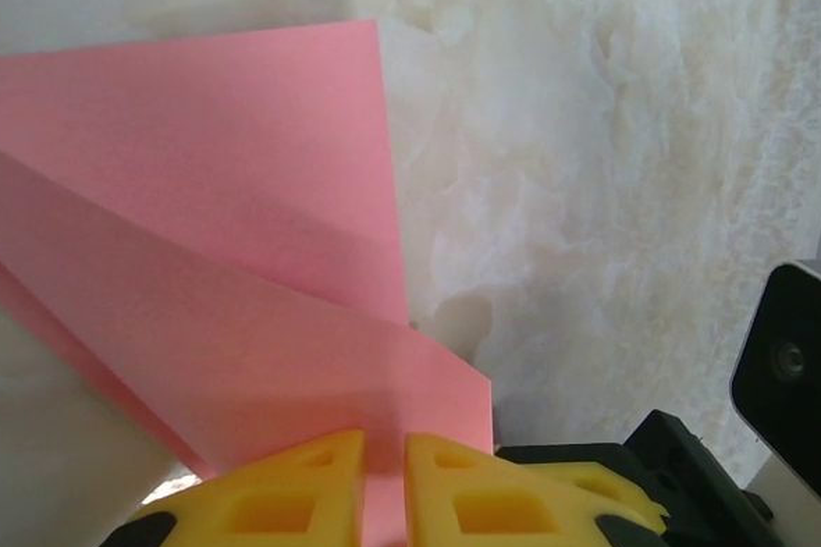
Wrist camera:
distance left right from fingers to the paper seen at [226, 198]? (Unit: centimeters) left by 2.6
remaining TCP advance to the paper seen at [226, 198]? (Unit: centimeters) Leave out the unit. 1.3
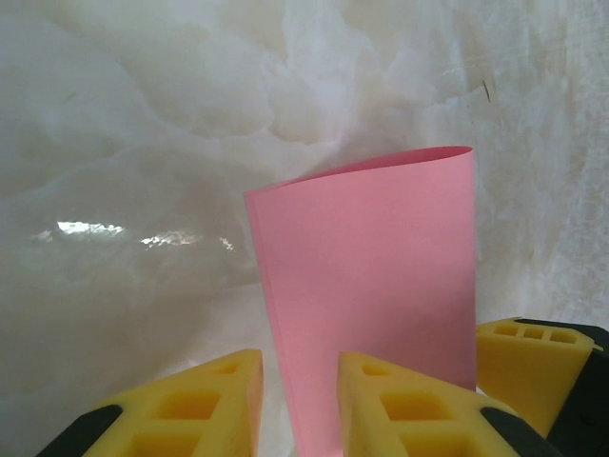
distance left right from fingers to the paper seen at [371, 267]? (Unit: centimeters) right by 2.3
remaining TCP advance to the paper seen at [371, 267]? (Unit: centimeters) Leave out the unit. 3.6
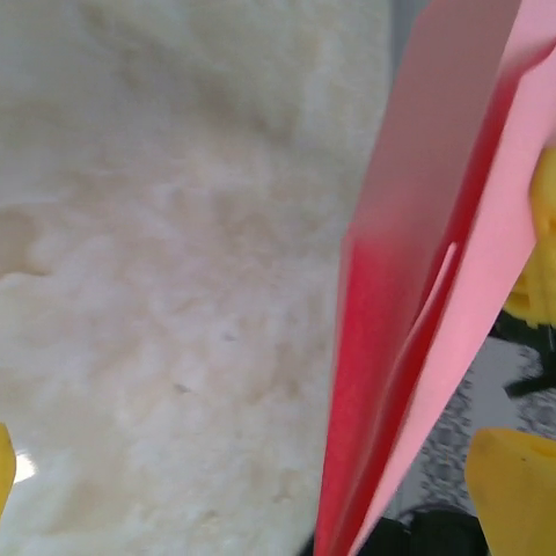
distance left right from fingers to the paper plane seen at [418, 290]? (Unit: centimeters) right by 3.8
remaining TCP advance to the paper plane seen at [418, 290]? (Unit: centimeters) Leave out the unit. 1.9
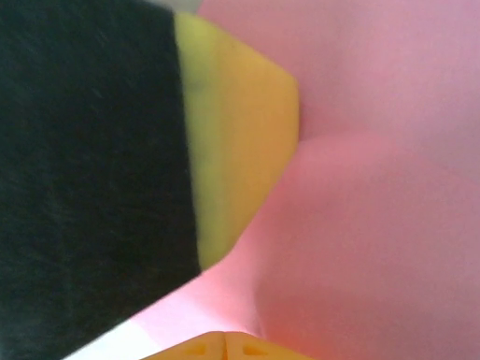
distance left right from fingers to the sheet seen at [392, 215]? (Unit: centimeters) right by 3.4
